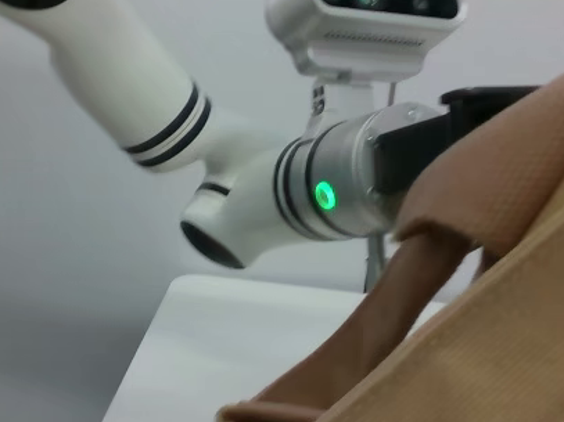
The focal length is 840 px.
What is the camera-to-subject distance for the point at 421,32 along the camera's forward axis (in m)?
0.48

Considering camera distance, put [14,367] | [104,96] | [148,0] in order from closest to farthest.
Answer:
[104,96] < [148,0] < [14,367]

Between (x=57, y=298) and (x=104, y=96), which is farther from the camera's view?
(x=57, y=298)

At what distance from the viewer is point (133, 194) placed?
0.80 meters

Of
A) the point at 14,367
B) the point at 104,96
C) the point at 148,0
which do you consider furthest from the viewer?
the point at 14,367

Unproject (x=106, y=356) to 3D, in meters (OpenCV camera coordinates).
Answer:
(-0.187, 0.155, 0.880)

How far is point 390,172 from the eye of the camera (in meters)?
0.40

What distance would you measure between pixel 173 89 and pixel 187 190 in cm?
31.0

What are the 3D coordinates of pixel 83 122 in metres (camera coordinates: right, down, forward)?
(-0.183, -0.082, 0.769)

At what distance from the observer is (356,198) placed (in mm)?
420

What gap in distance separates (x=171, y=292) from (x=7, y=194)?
0.19 m

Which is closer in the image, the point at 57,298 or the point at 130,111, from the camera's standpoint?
the point at 130,111

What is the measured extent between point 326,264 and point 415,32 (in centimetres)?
38.5

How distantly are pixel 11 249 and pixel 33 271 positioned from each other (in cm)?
3.2

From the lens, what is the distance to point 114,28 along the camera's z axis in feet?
1.51

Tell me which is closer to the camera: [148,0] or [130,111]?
[130,111]

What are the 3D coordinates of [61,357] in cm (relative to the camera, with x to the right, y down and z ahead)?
(-23.5, 15.7, 88.4)

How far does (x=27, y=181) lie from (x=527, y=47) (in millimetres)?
474

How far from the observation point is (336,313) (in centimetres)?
78.1

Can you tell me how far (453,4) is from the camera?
478mm

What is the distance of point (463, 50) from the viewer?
2.453ft

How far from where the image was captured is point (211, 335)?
2.411ft

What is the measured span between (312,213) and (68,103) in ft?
1.25
